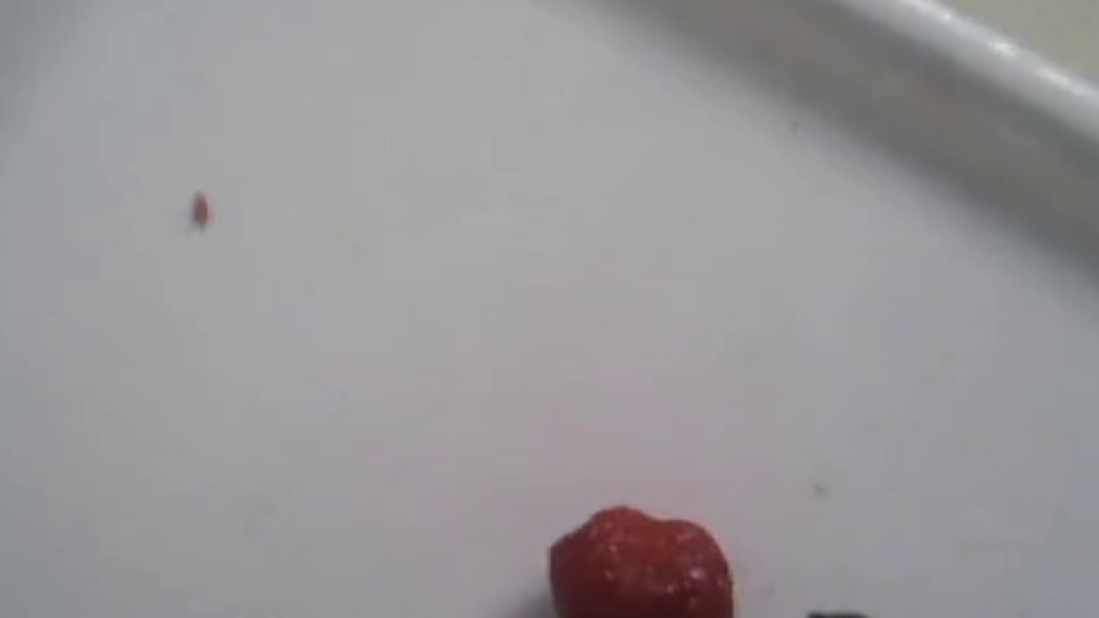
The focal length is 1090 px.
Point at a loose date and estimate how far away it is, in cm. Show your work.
Location: (643, 594)
Endpoints: (551, 596), (732, 596)
Size in pixels = 732 − 551 = 181 px
Physical size ≈ 2.5 cm
Distance from the camera = focal length × physical size ÷ size in pixels = 1090 × 2.5 ÷ 181 = 15.1 cm
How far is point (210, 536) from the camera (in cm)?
17.8
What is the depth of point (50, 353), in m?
0.184
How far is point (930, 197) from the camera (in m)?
0.158
